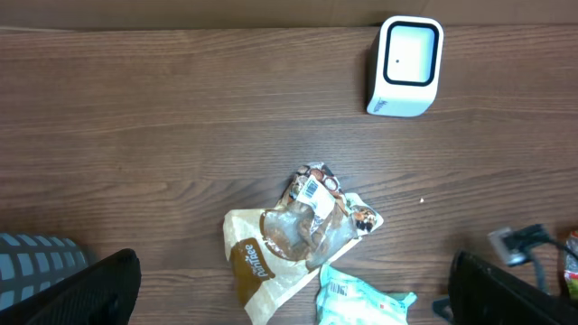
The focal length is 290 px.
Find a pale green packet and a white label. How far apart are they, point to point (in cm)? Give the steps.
Pale green packet: at (352, 303), depth ≈ 37.8 cm
White label: at (316, 197), depth ≈ 38.6 cm
Gap across the image ≈ 14.5 cm
Depth gap = 38.6 - 37.8 = 0.8 cm
Total distance = sqrt(gap across the image^2 + depth gap^2) = sqrt(14.5^2 + 0.8^2) = 14.5 cm
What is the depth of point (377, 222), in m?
0.42
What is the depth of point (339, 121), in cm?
45.9
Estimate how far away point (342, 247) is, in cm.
41.1
